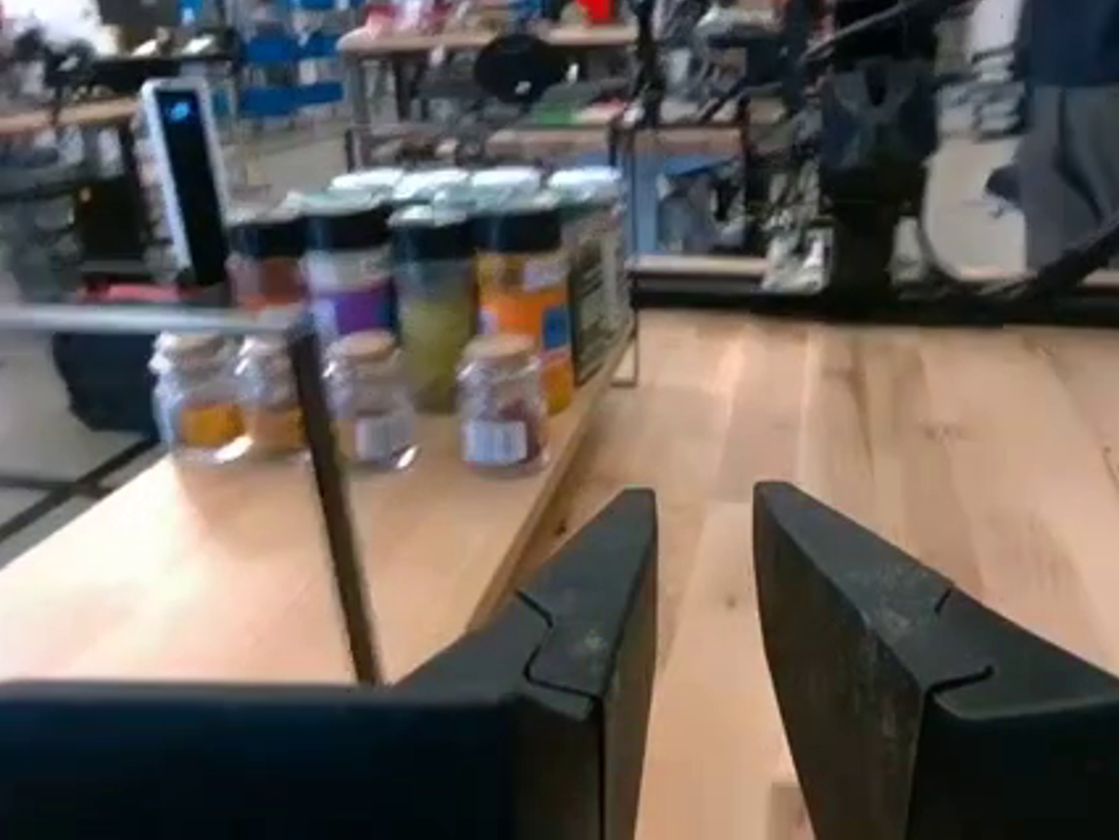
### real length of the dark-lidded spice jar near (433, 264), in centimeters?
Approximately 10.7 cm.

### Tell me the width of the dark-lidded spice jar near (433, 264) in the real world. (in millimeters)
Approximately 42 mm.

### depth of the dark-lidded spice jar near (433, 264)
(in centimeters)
Approximately 43.2 cm.

